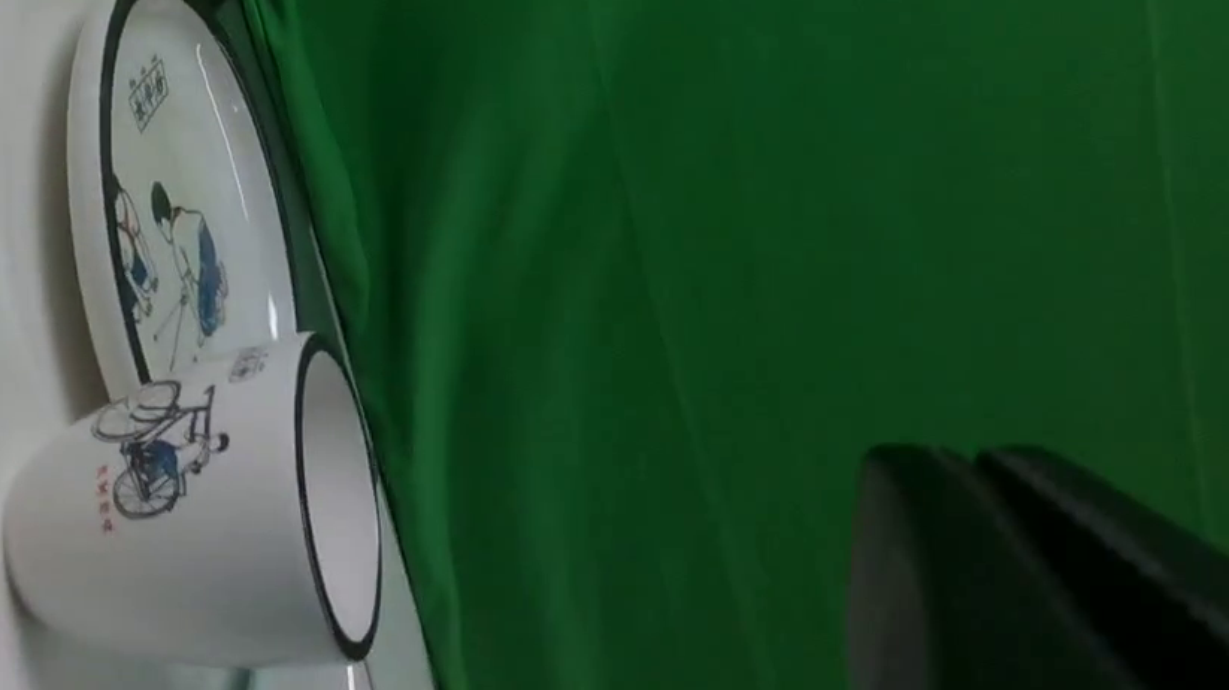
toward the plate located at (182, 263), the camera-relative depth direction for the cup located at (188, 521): farther
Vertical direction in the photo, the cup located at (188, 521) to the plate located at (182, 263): up.
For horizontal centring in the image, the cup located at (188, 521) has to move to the right.
